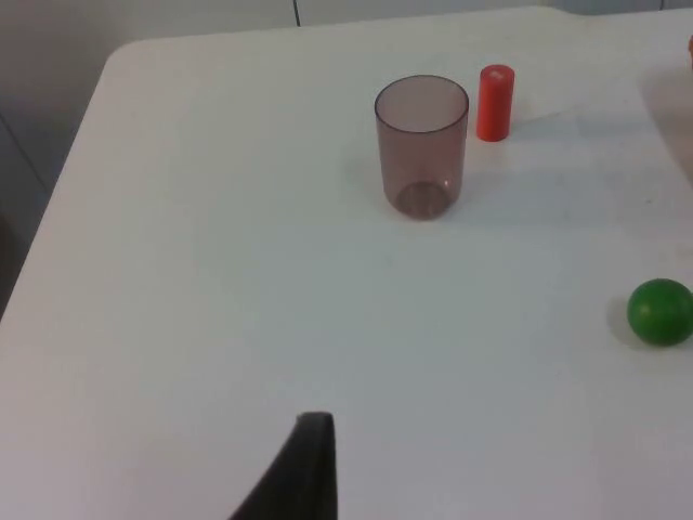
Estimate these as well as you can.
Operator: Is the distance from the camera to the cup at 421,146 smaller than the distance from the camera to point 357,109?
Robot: yes
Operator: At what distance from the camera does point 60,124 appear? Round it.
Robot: approx. 86 centimetres
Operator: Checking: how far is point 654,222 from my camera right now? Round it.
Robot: approx. 52 centimetres
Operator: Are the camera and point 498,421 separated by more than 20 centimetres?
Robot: yes
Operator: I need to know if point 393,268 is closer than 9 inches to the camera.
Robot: no
